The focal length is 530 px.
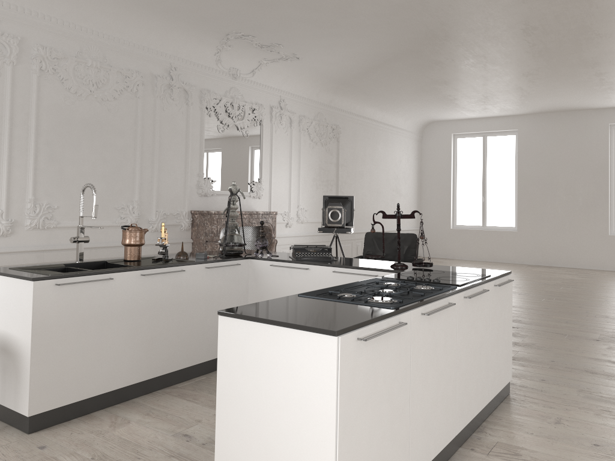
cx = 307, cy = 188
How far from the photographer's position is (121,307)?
352cm

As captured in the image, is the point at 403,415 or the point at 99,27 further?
the point at 99,27

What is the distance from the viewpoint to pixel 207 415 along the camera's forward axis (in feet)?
10.9

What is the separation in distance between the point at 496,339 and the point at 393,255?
4.44 m

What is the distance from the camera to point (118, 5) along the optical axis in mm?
6590

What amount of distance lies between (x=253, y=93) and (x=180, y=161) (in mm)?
2055

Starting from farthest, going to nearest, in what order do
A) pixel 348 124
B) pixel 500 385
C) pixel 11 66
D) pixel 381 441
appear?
pixel 348 124
pixel 11 66
pixel 500 385
pixel 381 441

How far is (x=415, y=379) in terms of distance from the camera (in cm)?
243

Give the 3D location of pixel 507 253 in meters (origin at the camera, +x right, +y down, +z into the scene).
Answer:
(5.16, 1.70, 13.72)

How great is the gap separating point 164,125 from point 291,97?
3.12 metres

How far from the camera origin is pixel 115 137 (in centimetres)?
687

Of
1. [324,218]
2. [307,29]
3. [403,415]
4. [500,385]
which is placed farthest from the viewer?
[324,218]

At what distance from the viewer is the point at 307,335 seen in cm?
195

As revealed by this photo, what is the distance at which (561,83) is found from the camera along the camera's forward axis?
10.2m

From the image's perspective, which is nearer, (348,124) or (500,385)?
(500,385)

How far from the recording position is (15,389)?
3.09 m

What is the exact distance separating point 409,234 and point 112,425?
5.63 metres

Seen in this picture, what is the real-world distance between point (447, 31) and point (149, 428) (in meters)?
6.30

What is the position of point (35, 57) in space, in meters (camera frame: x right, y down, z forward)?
(-3.06, -1.47, 5.97)

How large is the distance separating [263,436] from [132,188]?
556cm

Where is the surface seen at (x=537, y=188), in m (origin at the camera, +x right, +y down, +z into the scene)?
(5.80, 0.02, 13.37)

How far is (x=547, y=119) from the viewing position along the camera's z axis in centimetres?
1331

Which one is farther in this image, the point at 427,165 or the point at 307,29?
the point at 427,165
